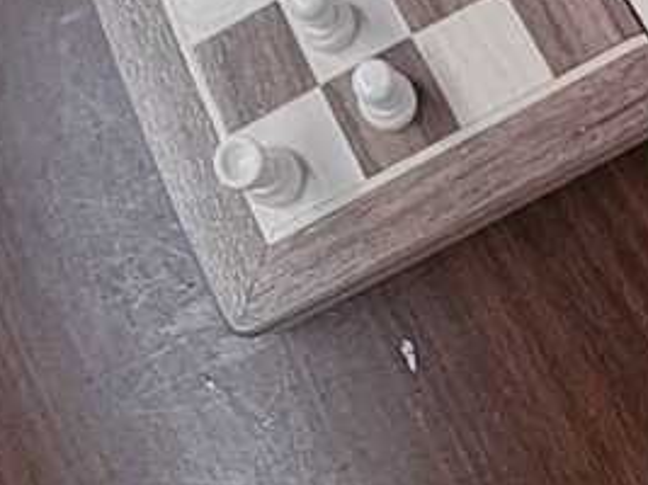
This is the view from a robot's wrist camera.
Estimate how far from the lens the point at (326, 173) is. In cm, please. 22.9 centimeters
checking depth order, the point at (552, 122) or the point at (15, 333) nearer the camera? the point at (552, 122)
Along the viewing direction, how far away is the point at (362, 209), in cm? 22.6 centimeters
